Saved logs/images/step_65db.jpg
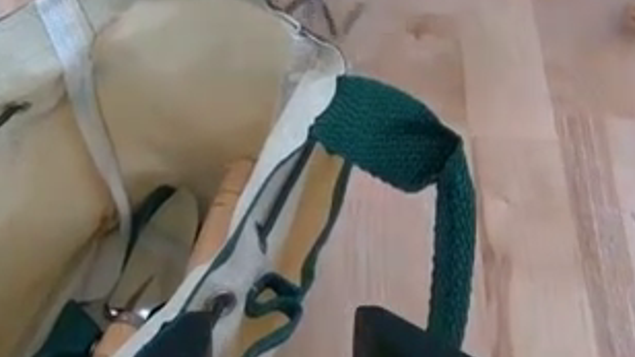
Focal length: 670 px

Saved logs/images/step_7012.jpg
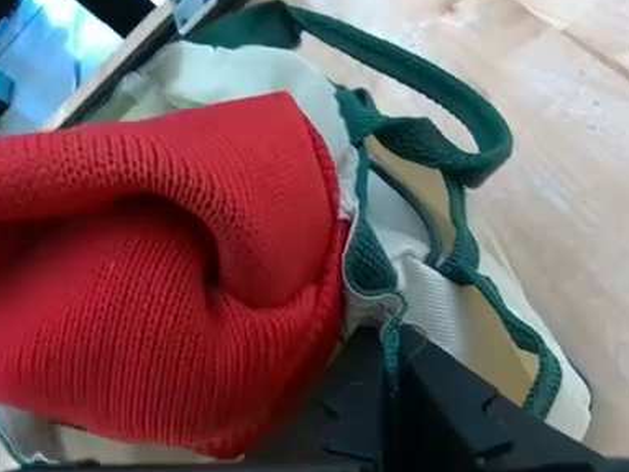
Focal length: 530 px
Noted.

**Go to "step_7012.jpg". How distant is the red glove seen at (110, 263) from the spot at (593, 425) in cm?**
17.3

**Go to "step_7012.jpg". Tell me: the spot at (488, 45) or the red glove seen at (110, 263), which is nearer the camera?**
red glove seen at (110, 263)

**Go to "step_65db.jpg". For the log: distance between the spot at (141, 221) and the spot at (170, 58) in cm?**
9.3

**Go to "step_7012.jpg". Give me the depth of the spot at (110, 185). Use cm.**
8.4

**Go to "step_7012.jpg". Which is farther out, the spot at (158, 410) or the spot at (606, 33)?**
spot at (606, 33)

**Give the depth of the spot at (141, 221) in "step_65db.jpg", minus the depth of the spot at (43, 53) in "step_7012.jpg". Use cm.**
-370.0

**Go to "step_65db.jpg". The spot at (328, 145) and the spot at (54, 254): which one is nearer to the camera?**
spot at (328, 145)

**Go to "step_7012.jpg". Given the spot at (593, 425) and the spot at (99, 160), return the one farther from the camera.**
spot at (593, 425)

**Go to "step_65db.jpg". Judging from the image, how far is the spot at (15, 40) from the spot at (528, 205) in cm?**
26.0

